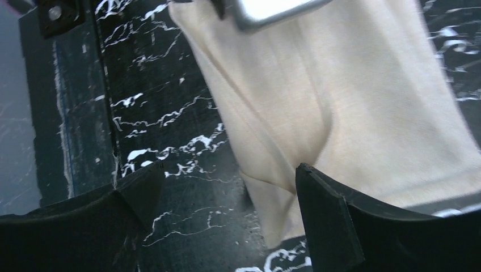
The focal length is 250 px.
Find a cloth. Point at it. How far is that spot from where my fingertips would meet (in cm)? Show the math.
Where the fingertips would meet: at (227, 167), depth ≈ 14.9 cm
Cloth: at (331, 93), depth ≈ 21.7 cm
Forward = object depth − fingertip depth = 21.7 − 14.9 = 6.8 cm
Right of the fingertips ≈ 8.8 cm
Down from the fingertips ≈ -5.8 cm
Total distance = √(forward² + right² + down²) = √(6.8² + 8.8² + (-5.8)²) = 12.5 cm
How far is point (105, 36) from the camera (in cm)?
30.9
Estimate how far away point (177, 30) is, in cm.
27.9
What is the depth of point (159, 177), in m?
0.138
